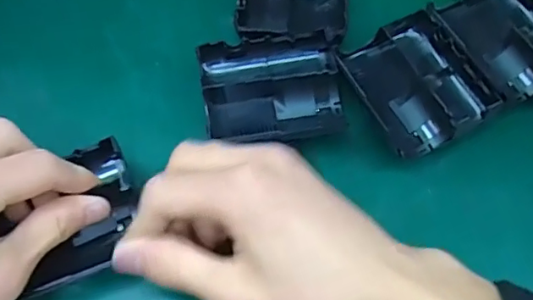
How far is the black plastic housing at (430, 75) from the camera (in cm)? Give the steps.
Opposite edges: (383, 26), (454, 137)
Real size ≈ 7.7 cm
Size in the image = √((454 - 383)² + (137 - 26)²) = 132 px
Focal length ≈ 560 px
Depth = focal length · real size / size in the image = 560 · 7.7 / 132 = 32.7 cm
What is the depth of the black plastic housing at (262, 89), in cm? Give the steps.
Opposite edges: (201, 89), (338, 89)
Real size ≈ 8.1 cm
Size in the image = 338 - 201 = 137 px
Depth = focal length · real size / size in the image = 560 · 8.1 / 137 = 33.1 cm
